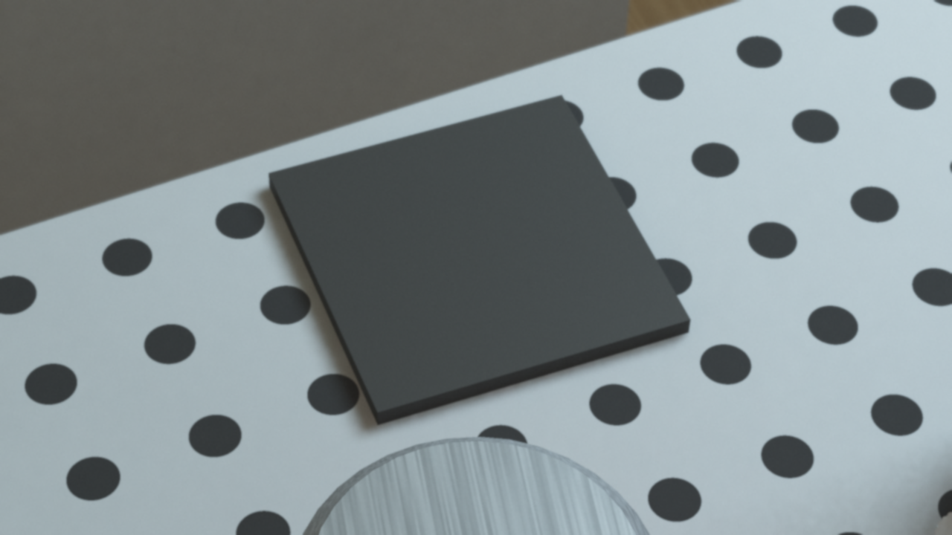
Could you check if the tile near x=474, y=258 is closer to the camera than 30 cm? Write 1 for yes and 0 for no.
0
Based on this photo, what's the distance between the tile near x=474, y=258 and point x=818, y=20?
14.5 cm
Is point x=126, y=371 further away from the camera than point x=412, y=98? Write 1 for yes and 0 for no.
0
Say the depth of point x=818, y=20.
74.0 cm
